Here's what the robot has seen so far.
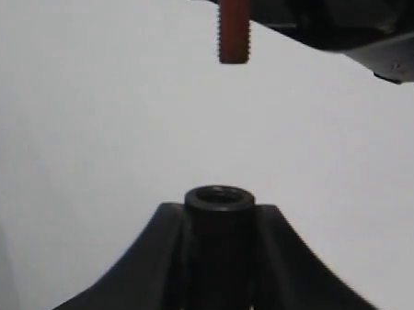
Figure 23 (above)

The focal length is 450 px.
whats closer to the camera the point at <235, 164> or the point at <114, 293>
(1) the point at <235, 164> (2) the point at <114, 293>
2
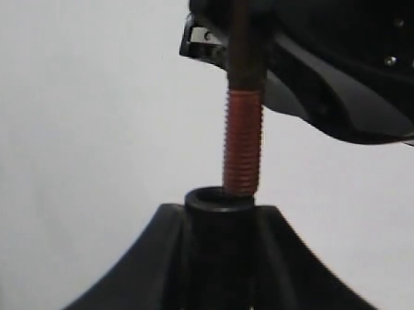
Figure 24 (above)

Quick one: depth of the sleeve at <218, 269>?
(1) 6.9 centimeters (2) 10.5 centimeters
2
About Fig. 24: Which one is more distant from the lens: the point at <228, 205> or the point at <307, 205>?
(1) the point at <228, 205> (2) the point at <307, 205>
2
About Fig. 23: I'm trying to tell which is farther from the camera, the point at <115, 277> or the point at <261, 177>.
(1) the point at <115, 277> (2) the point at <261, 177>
2
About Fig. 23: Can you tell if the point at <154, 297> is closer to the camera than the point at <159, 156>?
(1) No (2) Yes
2
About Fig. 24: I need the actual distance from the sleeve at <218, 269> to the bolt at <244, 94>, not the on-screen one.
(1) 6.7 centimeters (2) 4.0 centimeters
2
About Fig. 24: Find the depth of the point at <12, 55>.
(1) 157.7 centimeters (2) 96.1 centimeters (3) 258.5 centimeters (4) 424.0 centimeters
2
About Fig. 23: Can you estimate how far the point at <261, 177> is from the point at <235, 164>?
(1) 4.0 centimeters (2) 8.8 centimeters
1
